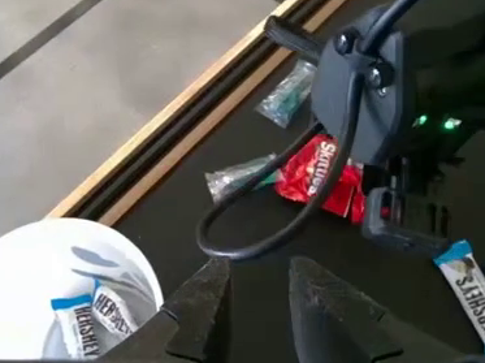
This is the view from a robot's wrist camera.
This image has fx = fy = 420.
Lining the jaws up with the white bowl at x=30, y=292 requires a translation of 6 inches to the left and 5 inches down.
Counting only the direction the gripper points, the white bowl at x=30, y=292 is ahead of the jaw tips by 7 inches.
